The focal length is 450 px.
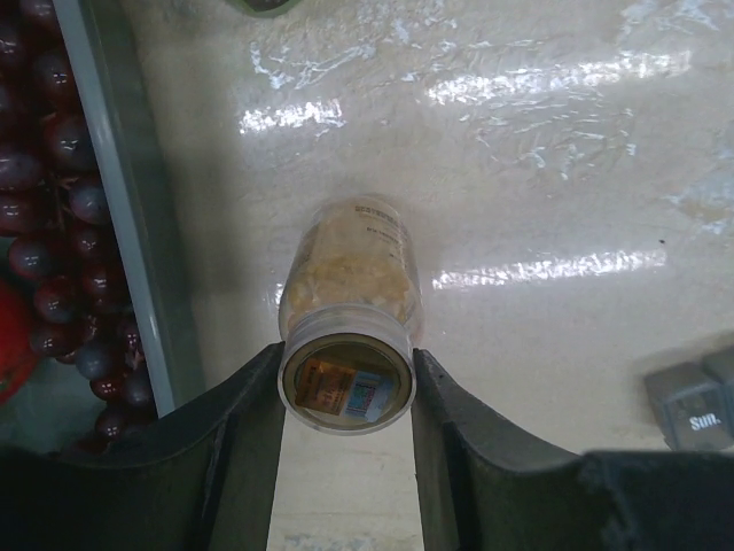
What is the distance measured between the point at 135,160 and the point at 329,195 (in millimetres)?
84

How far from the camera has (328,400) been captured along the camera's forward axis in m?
0.125

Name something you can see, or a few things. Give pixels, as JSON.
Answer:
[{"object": "small clear bottle", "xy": [350, 287]}]

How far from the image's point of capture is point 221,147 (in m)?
0.211

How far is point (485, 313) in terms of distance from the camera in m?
0.228

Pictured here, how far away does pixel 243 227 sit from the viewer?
0.223 metres

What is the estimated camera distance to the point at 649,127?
0.196m

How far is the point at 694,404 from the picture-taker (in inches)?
8.28

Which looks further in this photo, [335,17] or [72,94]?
[335,17]

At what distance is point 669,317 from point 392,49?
0.186 m

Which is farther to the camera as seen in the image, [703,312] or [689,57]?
[703,312]

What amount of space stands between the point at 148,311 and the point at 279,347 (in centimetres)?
6.9

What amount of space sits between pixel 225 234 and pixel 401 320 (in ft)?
0.406

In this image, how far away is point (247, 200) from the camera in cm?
21.8

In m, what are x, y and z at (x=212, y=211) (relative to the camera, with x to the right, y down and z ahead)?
(-0.080, -0.033, 0.221)

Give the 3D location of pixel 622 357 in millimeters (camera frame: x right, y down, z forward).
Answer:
(129, 41, 230)

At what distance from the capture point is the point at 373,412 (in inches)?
4.97

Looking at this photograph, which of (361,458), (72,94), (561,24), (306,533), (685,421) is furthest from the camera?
(306,533)
